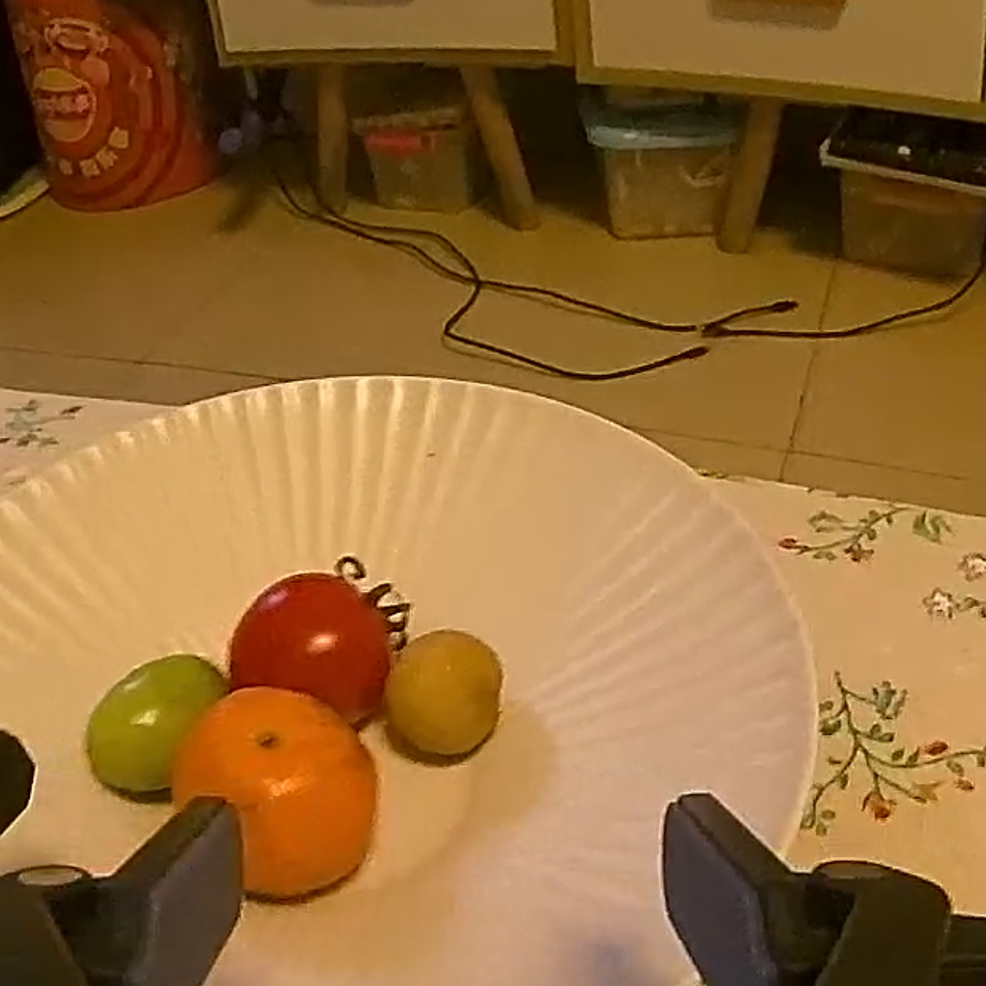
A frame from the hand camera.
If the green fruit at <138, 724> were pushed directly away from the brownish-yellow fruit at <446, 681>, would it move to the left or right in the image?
left
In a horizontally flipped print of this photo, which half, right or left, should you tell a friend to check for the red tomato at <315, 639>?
right
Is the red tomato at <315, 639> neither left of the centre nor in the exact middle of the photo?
no
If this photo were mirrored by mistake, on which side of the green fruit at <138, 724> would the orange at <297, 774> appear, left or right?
left
